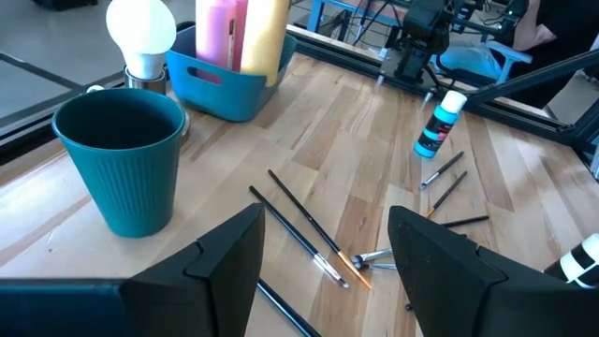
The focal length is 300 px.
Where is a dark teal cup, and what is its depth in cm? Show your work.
Position in the image: (117, 125)
Edges: (101, 90), (172, 214)
Span in pixels = √((172 - 101)² + (214 - 90)²) = 143 px
True span ≈ 11.4 cm
Distance from the camera = focal length × true span / span in pixels = 300 × 11.4 / 143 = 23.9 cm
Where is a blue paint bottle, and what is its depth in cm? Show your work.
Position in the image: (445, 115)
Edges: (422, 156), (458, 92)
Span in pixels = √((458 - 422)² + (156 - 92)²) = 73 px
True span ≈ 10.2 cm
Distance from the camera = focal length × true span / span in pixels = 300 × 10.2 / 73 = 41.9 cm
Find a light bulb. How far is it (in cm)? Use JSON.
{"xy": [140, 20], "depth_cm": 26.6}
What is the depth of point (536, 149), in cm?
57.8
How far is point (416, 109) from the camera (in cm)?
59.8
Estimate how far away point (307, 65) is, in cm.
64.6
